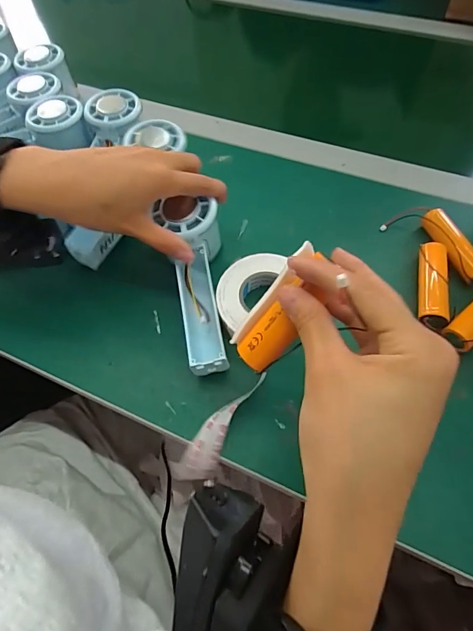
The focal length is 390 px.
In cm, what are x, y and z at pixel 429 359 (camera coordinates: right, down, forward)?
(7.5, 1.5, 15.7)

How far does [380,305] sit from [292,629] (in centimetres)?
12.9

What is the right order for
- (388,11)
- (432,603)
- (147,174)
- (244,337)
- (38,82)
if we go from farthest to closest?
1. (432,603)
2. (388,11)
3. (38,82)
4. (147,174)
5. (244,337)

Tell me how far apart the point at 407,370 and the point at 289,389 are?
0.485 ft

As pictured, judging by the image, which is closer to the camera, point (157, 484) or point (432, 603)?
point (157, 484)

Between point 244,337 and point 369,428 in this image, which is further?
point 244,337

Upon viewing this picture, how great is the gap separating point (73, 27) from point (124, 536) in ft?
4.251

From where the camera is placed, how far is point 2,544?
208mm

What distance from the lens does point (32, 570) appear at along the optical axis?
21.1 centimetres

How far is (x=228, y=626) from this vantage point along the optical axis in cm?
17.2

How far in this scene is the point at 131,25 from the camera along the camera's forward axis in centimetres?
97.3

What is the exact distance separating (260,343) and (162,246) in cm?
11.8

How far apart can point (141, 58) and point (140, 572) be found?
1240 mm

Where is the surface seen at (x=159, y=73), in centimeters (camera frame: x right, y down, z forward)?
(-24.2, -76.6, 111.8)

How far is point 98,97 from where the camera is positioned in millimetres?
373

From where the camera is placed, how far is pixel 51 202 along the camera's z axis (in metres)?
0.251

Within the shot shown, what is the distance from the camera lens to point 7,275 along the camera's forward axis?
0.360m

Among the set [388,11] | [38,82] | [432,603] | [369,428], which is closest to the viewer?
[369,428]

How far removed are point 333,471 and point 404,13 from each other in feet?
2.382

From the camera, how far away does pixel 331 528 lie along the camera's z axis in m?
0.159

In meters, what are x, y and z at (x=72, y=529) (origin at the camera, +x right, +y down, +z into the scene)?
(-0.103, 0.129, 0.271)

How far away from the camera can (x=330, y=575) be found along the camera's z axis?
159mm

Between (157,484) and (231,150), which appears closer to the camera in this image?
(231,150)
